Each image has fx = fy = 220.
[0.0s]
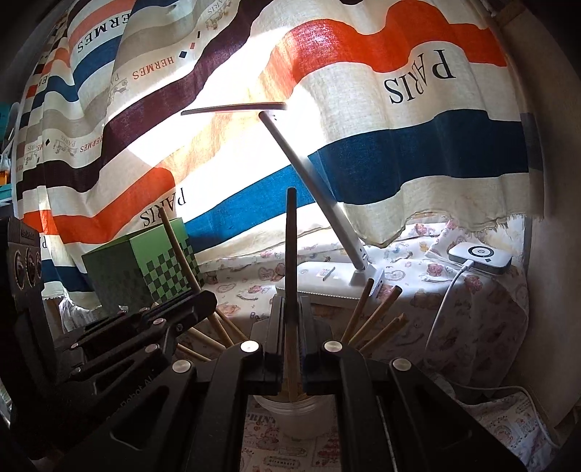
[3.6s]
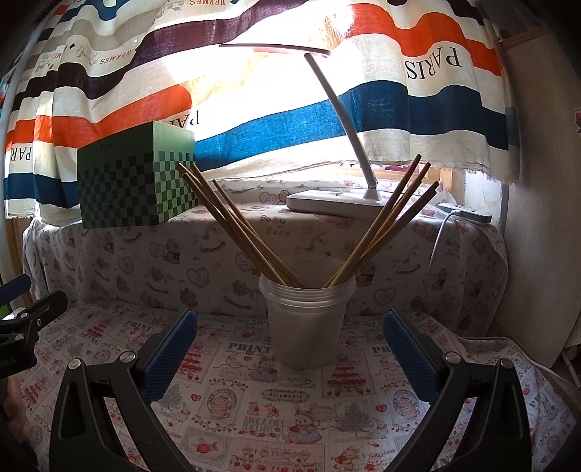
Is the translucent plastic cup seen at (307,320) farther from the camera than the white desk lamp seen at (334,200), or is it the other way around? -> the white desk lamp
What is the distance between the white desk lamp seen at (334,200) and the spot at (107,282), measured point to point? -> 40.2 centimeters
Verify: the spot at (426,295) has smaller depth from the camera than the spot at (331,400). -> no
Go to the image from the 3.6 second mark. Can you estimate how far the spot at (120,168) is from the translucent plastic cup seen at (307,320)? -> 29.3 centimeters
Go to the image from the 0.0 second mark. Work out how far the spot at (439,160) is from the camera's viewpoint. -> 19.7 centimeters
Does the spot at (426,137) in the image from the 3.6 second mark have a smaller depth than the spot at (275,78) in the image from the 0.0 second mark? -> no
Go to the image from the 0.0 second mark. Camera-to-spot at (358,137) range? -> 18.1 centimeters
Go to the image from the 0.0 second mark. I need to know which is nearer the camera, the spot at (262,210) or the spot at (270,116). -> the spot at (270,116)
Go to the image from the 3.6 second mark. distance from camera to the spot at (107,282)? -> 29.5 centimeters
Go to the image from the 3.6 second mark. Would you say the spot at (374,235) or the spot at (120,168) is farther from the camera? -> the spot at (120,168)
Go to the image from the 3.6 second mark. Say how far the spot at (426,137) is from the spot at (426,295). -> 24.3 centimeters
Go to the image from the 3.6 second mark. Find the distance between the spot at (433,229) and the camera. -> 26.2 centimeters
